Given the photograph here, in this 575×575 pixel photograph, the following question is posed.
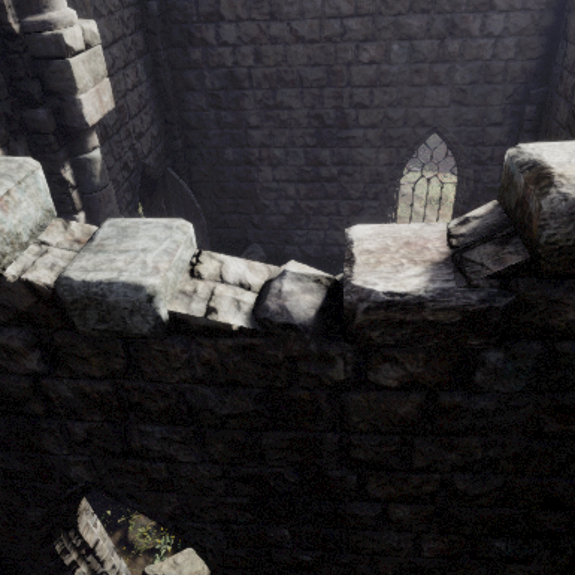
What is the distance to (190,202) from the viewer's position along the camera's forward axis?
11071mm

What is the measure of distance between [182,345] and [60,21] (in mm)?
5414

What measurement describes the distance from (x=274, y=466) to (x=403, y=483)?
1.08m

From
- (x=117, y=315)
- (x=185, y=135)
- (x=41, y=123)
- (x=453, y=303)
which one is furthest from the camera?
(x=185, y=135)

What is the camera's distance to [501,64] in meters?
10.3

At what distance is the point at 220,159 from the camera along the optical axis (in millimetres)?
12296

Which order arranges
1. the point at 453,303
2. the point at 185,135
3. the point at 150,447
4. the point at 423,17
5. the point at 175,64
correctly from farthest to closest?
the point at 185,135 → the point at 175,64 → the point at 423,17 → the point at 150,447 → the point at 453,303

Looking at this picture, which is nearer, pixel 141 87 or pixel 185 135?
pixel 141 87

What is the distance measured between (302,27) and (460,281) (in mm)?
9341

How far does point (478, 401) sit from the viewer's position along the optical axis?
330 centimetres

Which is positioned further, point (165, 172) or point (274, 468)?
point (165, 172)

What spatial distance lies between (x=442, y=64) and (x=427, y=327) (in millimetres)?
9454

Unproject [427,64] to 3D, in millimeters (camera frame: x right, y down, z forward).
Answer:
(3111, -4927, 10414)

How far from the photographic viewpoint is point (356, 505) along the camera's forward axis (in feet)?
13.9

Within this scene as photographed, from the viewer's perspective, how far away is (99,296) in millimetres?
3007

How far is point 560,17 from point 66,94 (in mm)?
9681

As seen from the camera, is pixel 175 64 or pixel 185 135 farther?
pixel 185 135

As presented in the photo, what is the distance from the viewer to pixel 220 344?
3.22 metres

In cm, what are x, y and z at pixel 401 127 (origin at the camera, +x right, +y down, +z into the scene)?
(271, -381, 1125)

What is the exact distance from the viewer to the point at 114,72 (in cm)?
906

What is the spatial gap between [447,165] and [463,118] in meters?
7.80

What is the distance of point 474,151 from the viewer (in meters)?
11.4

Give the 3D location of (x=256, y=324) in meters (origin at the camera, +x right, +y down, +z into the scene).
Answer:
(-0.20, 0.24, 3.13)
